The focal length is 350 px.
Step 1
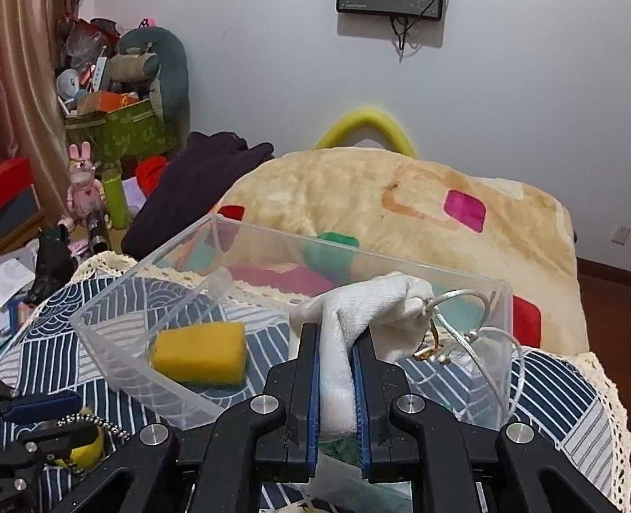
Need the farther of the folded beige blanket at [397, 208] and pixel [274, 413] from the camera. folded beige blanket at [397, 208]
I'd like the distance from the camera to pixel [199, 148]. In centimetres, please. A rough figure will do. 80
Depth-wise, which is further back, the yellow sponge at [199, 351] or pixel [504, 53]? pixel [504, 53]
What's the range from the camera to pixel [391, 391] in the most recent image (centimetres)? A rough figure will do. 8
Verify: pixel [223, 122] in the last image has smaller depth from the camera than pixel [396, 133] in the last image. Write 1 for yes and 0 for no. 0
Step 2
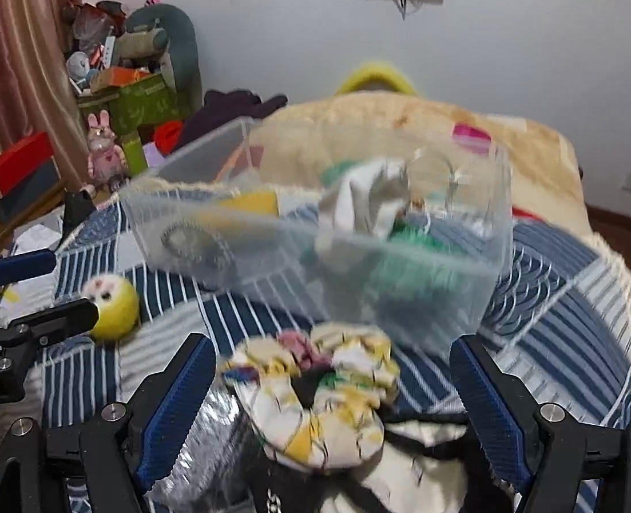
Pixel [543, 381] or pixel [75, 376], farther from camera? pixel [75, 376]
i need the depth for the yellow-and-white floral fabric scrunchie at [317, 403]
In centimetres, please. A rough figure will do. 14
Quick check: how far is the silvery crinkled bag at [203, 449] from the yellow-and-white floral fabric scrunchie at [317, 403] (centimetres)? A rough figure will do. 6
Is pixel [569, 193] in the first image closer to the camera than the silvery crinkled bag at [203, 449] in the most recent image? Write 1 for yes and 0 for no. 0
